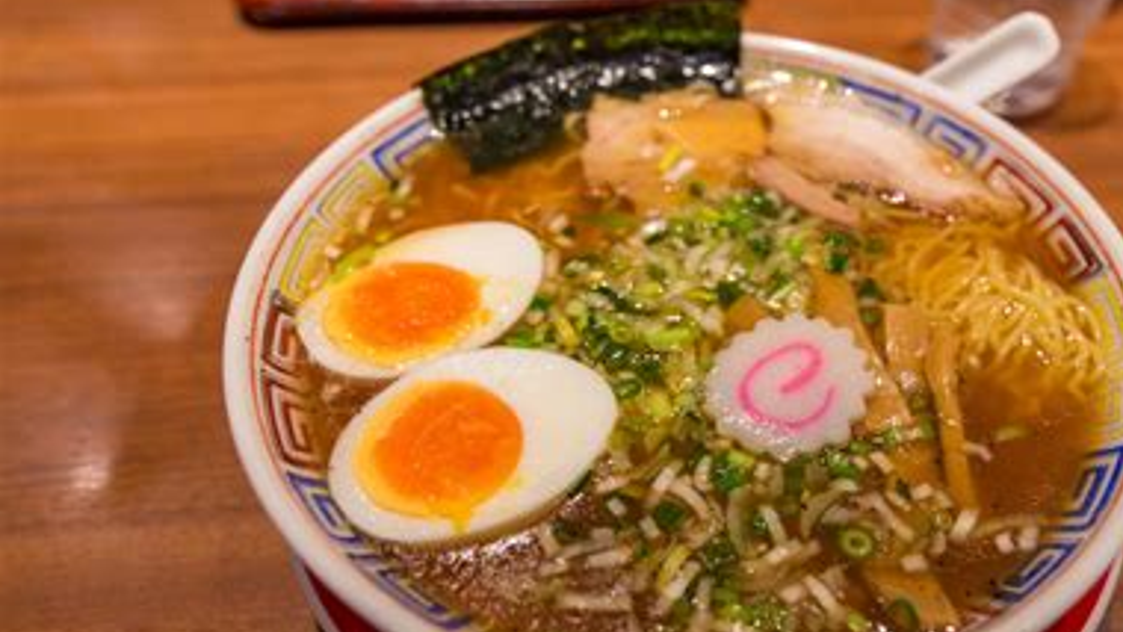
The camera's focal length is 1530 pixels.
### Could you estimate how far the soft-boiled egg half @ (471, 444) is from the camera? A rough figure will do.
14 inches.

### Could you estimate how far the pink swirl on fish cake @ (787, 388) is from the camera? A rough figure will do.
15 inches.

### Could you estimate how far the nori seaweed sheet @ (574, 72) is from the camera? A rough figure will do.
18 inches.

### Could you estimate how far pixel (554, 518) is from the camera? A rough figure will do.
14 inches.

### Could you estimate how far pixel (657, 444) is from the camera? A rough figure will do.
14 inches.

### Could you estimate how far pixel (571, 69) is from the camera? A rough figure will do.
18 inches.

